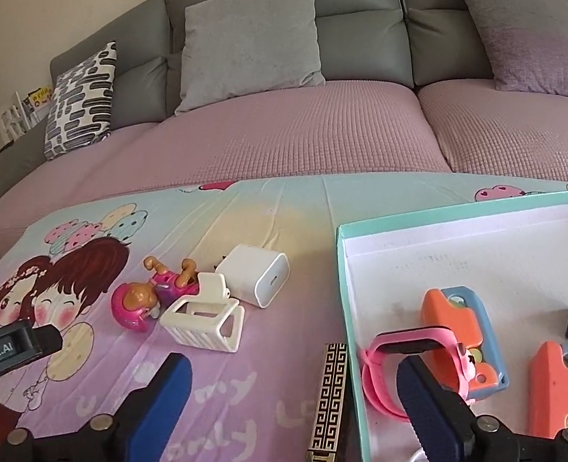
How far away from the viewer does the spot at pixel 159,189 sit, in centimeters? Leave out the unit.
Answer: 46.0
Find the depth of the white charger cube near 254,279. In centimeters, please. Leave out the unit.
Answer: 22.2
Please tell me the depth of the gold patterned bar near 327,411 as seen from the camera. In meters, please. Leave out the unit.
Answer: 0.142
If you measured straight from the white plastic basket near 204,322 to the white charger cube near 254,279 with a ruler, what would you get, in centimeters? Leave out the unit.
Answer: 4.7
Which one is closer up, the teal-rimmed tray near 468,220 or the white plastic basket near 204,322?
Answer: white plastic basket
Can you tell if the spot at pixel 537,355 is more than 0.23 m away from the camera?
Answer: Nope
